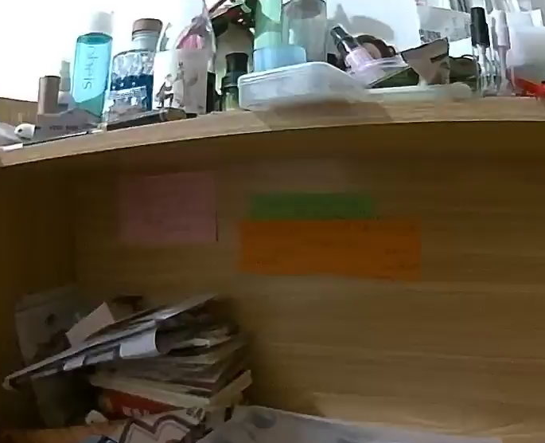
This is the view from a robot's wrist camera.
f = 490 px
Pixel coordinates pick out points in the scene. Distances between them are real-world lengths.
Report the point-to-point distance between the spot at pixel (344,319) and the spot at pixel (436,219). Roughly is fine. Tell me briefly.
0.15 m or so.
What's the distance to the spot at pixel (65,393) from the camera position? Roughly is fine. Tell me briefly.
0.58 m, roughly.
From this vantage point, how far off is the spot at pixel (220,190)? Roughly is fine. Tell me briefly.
I'd say 0.58 m.
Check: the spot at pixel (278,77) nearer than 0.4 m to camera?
Yes
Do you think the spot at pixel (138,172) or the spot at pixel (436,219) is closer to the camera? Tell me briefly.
Closer: the spot at pixel (436,219)
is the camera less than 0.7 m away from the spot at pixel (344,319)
Yes
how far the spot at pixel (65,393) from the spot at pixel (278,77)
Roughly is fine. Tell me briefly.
~0.50 m
